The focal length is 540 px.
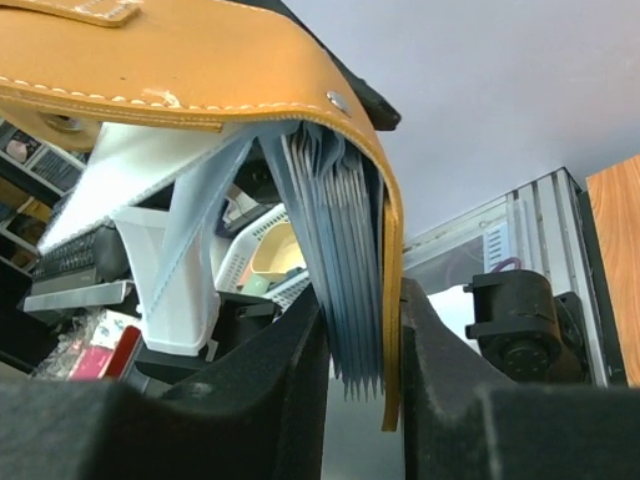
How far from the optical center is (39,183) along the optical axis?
4.362 metres

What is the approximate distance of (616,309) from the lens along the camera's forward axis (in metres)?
0.512

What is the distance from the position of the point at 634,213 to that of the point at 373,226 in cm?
55.8

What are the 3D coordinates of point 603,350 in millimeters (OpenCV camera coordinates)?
(282, 111, 505)

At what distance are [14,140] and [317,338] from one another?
4.670 metres

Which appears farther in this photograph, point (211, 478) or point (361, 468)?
point (361, 468)

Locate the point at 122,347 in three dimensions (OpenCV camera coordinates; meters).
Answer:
(-1.233, 0.678, 3.616)

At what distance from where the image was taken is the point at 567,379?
1.497 ft

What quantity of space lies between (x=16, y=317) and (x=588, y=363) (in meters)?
4.525

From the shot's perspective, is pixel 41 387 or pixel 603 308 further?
pixel 603 308

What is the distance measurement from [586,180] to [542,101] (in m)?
0.117

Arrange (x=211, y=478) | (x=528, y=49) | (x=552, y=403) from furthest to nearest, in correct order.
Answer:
(x=528, y=49) → (x=211, y=478) → (x=552, y=403)

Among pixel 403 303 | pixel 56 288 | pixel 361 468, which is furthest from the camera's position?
pixel 56 288

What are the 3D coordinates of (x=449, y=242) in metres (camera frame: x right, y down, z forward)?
(0.192, 0.004, 0.773)

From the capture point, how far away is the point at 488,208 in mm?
751

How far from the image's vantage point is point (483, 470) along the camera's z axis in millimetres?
38

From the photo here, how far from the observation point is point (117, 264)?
56.9cm

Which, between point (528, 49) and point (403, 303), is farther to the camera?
point (528, 49)

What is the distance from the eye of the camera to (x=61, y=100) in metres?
0.097

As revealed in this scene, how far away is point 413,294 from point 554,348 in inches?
13.42

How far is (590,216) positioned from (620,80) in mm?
165

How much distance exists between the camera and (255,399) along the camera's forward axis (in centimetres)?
7.1

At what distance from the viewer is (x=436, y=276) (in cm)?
75.7
